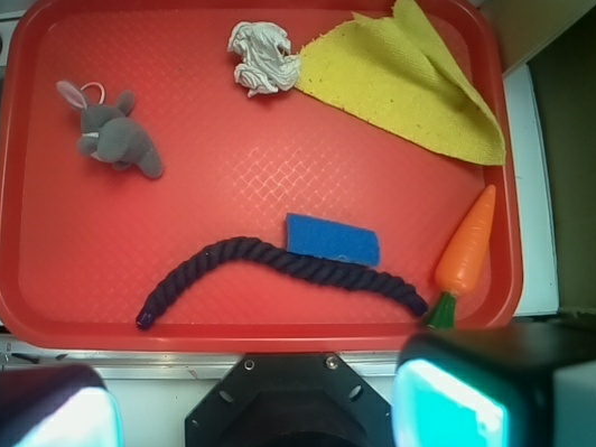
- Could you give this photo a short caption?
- An assortment of small objects laid out on a tray beneath a robotic gripper.
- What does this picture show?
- It shows a red tray seen from above, holding a grey plush animal, a crumpled white wad, a yellow cloth, a blue block, a dark rope and a toy carrot, with parts of a gripper at the bottom edge.
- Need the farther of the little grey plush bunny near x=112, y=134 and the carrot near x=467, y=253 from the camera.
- The carrot.
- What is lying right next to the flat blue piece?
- A dark twisted rope lies right next to the blue piece.
